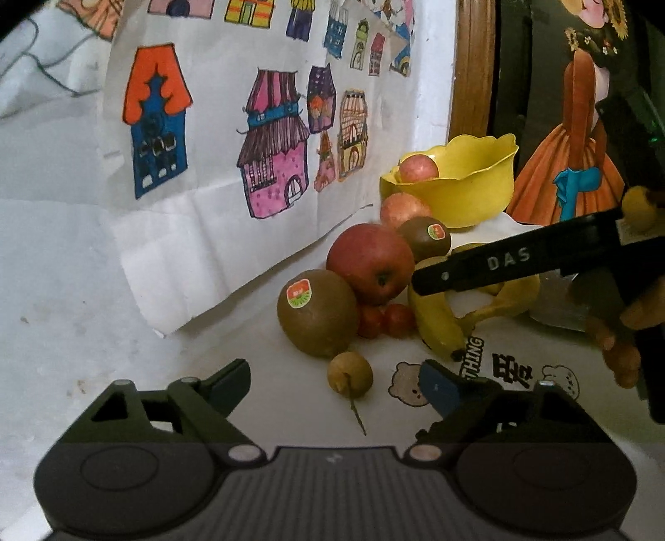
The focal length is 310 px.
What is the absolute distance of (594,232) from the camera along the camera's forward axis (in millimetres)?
100

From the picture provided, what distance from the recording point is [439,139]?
1.823ft

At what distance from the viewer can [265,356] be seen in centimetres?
21.0

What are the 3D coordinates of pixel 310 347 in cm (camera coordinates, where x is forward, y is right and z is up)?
(20.5, -1.6, -3.8)

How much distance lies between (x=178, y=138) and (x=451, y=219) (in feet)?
1.208

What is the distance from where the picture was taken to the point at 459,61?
445mm

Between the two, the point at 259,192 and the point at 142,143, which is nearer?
the point at 142,143

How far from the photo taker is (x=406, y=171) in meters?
0.432

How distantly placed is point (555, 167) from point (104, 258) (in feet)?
3.453

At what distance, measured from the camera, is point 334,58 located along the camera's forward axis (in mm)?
231

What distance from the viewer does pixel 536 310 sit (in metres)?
0.258

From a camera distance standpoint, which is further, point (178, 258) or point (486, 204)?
point (486, 204)

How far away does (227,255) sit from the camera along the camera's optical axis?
192mm

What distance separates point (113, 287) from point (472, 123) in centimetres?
63.2

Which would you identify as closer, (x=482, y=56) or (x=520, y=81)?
(x=482, y=56)

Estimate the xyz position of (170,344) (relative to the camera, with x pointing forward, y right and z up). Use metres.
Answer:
(0.176, -0.106, -0.035)

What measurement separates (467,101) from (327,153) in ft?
1.369

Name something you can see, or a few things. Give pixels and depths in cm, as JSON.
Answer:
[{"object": "small round brown fruit", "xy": [350, 371], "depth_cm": 17.7}]
